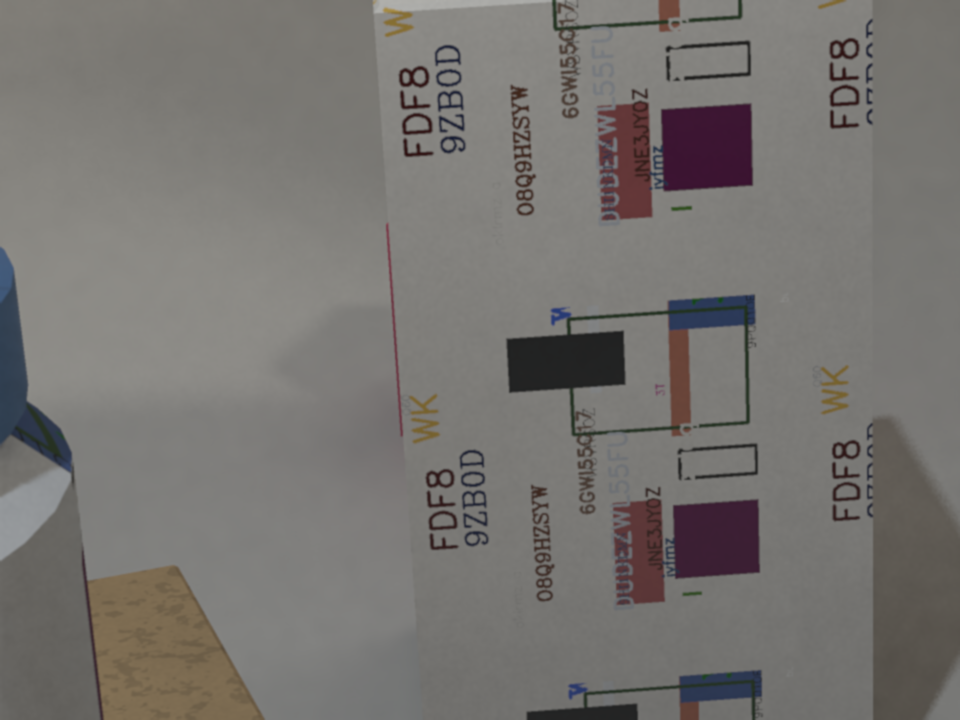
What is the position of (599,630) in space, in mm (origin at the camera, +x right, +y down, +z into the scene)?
(16, 37, 332)

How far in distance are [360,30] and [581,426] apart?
1.931ft

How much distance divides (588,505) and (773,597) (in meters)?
0.03

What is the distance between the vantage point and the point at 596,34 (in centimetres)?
30.4

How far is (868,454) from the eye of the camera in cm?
32.5

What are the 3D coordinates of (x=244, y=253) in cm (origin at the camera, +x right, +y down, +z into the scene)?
(-6.1, -2.8, 62.5)

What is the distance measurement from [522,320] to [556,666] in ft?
0.17

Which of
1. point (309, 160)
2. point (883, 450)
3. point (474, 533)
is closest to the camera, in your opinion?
point (474, 533)

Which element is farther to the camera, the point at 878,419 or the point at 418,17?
the point at 878,419

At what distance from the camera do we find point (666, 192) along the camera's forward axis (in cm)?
31.2

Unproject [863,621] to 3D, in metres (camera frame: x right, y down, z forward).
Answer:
(0.053, 0.036, 0.333)

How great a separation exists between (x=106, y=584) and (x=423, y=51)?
9.3cm

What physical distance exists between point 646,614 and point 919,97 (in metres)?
0.45

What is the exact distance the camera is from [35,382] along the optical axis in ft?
1.77

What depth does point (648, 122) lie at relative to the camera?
0.31 metres

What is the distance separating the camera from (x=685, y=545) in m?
0.33

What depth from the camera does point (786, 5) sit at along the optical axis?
0.30 m

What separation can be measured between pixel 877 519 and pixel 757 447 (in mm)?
123

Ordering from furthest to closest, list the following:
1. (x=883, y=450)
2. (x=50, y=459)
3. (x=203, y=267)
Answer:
1. (x=203, y=267)
2. (x=883, y=450)
3. (x=50, y=459)

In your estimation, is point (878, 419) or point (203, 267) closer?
point (878, 419)

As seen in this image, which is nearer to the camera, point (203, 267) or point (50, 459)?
point (50, 459)

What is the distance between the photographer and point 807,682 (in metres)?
0.34

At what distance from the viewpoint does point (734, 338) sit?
319mm
